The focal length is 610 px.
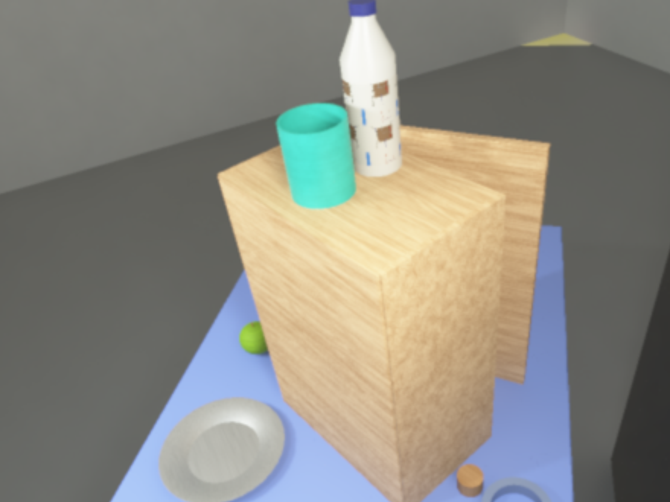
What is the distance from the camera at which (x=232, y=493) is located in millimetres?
933

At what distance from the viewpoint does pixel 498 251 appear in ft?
2.399

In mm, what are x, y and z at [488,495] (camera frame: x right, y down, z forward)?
(224, 358, 857)

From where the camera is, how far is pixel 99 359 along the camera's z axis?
2.565 m

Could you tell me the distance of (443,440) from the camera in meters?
0.851

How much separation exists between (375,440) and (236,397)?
35.1cm

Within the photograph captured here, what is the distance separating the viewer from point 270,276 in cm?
83.5

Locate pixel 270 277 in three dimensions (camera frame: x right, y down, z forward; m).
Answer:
(-0.088, 0.037, 0.838)

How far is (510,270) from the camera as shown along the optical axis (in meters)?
0.902

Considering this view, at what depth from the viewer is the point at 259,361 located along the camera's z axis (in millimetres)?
1173

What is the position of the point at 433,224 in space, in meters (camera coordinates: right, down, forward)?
(0.108, -0.029, 0.662)

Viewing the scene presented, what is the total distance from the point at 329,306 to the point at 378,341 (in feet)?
0.286

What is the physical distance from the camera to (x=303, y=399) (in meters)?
0.985

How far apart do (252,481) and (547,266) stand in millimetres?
755

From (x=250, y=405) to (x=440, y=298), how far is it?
0.515 m

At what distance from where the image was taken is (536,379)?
1.043 metres
